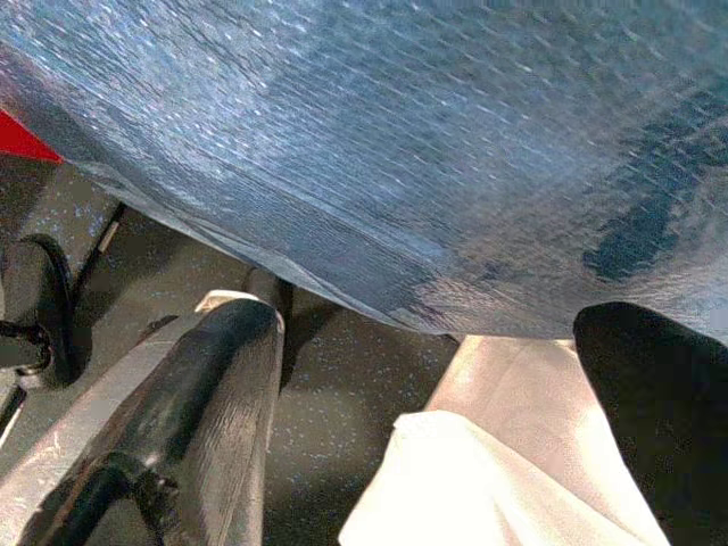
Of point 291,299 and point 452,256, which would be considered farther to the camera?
point 291,299

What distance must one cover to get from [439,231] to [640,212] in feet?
0.131

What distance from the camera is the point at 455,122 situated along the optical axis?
0.072m

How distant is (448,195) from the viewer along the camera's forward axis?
88 millimetres

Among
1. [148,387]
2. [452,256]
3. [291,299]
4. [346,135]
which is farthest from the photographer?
[291,299]

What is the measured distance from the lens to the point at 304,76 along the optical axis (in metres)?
0.076

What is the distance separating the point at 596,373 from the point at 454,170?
0.164 feet

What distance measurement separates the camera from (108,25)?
8.4 centimetres

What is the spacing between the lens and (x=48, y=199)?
21.91 inches

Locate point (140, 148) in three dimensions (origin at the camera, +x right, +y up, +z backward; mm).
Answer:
(-66, 35, -134)

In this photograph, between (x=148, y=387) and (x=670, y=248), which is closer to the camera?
(x=148, y=387)

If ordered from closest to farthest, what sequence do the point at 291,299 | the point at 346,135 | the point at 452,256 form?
the point at 346,135, the point at 452,256, the point at 291,299

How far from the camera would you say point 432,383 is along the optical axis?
1.992ft

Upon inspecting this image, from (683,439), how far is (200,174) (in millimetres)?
125

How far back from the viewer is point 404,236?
0.373 feet

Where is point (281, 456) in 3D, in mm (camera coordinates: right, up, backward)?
(-109, -248, -603)

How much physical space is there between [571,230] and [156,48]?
85 mm

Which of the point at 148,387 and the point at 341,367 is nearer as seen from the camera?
the point at 148,387

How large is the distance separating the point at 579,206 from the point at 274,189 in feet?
0.238

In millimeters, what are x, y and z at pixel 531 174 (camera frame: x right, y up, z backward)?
(28, 15, -76)

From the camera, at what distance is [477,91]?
66 mm

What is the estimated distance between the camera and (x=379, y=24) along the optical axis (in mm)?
63
